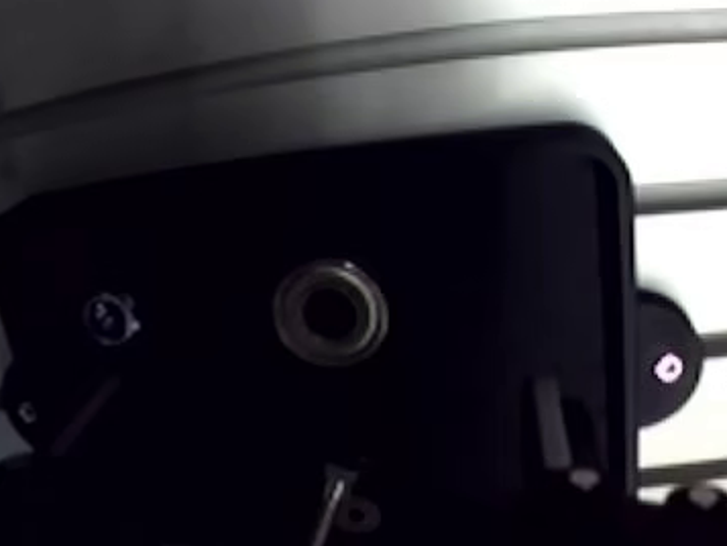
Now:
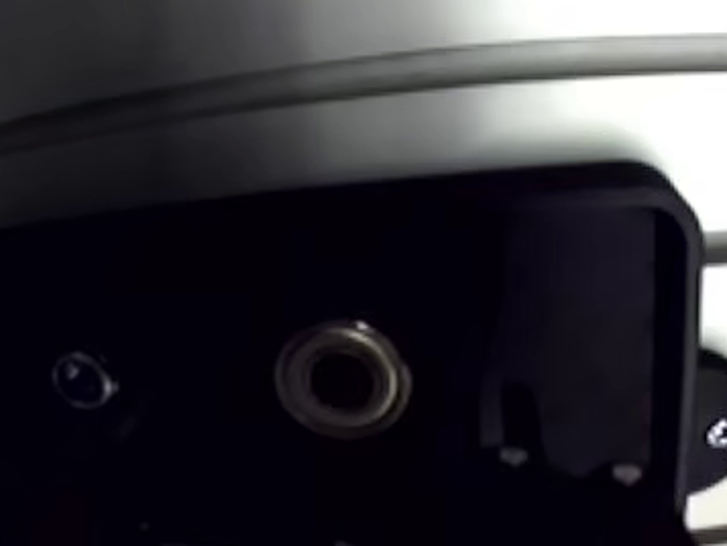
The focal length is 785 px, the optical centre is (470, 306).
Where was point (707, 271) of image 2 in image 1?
[645, 218]
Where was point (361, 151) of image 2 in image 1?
[351, 119]
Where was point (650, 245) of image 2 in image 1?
[592, 194]
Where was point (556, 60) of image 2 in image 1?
[513, 39]
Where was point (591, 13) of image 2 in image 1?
out of view
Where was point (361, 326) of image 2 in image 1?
[348, 266]
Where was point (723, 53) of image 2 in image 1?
[658, 30]
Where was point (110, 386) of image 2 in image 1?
[133, 324]
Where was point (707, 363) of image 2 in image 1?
[649, 301]
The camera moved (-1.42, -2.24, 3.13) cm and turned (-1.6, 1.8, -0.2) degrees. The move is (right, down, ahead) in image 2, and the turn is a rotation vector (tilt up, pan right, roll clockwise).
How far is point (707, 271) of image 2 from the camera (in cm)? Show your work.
Same point in image 1: (645, 218)
Lens distortion: too large to triangulate
Depth by eye ≈ 19.5 cm
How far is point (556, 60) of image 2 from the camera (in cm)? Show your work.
Same point in image 1: (513, 39)
Lens distortion: too large to triangulate
Depth by eye ≈ 17.6 cm
